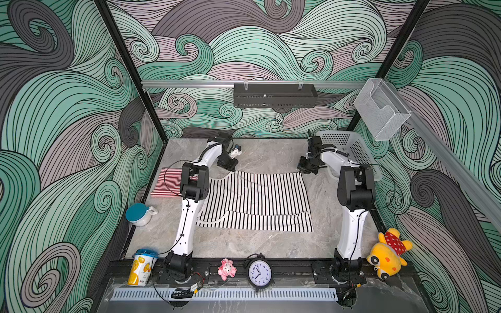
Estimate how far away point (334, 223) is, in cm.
88.9
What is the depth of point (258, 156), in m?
1.143
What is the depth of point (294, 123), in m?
1.196
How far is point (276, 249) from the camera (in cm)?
81.2
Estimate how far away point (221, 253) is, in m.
0.798
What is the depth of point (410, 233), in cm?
78.9
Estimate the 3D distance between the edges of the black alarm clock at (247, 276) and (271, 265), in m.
0.102
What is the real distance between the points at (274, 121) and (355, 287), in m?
0.886
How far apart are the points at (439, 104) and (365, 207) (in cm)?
46.5
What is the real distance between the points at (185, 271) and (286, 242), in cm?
42.2
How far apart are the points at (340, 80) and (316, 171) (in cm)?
48.2
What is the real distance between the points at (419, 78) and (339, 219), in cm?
67.6
